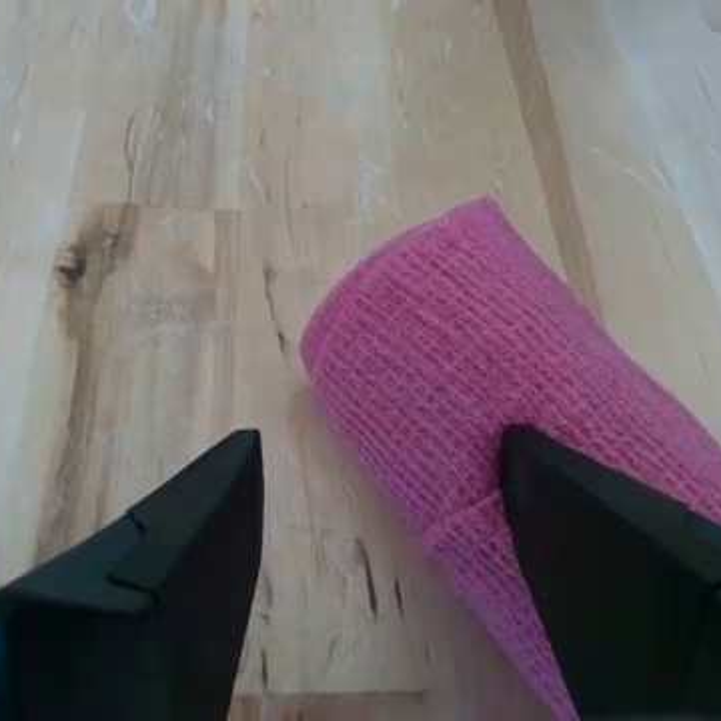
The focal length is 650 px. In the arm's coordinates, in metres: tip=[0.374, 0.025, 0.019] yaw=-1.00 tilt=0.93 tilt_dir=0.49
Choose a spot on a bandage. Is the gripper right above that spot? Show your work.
Bandage: at (489, 381)
Where the gripper would land: (373, 493)
Gap right in the picture ≈ 0.017 m
Gap up in the picture ≈ 0.012 m
Picture right, in the arm's axes = (cos(yaw), sin(yaw)) = (cos(-1.00), sin(-1.00)) = (0.540, -0.841)
Picture up, in the arm's axes = (-sin(yaw), cos(yaw)) = (0.841, 0.540)
Move = gap right × picture right + gap up × picture up = 0.017 × (0.540, -0.841) + 0.012 × (0.841, 0.540) = (0.019, -0.008) m
Target = tip + move = (0.374, 0.025) + (0.019, -0.008) = (0.393, 0.017) m
Distance to move = √(0.019² + (-0.008)²) = 0.021 m
Lined up (within 0.02 m)? 0.021 ≥ 0.02, so no
